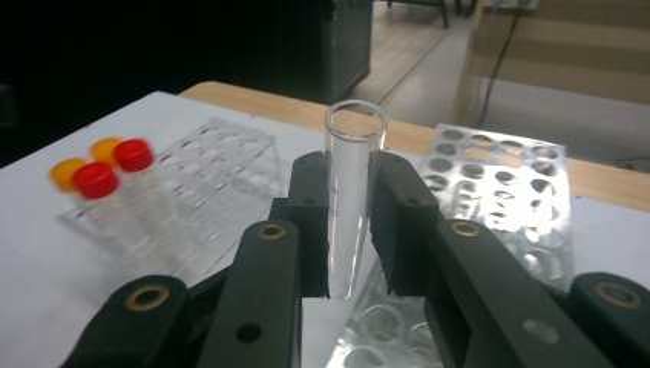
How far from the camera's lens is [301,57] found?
146.4 cm

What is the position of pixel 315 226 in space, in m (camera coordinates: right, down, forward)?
(-0.002, 0.010, 0.079)

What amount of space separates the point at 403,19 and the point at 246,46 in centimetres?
259.2

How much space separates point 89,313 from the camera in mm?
253

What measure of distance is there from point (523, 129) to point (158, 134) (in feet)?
5.76

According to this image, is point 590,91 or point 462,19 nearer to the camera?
point 590,91

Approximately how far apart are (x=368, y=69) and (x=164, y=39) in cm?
132.6

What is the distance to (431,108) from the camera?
1932 mm

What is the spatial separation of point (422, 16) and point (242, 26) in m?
2.81

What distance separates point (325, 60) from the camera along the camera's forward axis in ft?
4.91

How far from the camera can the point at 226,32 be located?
1.25 m

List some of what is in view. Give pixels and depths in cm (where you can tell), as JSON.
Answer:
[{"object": "metal rack", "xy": [491, 190], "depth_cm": 23.2}, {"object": "clear glass tube", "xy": [348, 190]}]

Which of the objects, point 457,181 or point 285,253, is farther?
point 457,181

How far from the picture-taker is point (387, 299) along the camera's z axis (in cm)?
17.3

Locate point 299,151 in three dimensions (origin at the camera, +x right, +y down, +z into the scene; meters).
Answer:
(-0.029, -0.041, 0.404)

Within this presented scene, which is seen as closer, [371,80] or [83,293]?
[83,293]

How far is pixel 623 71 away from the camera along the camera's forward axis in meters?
1.15

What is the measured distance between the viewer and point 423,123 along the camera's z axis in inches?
71.09
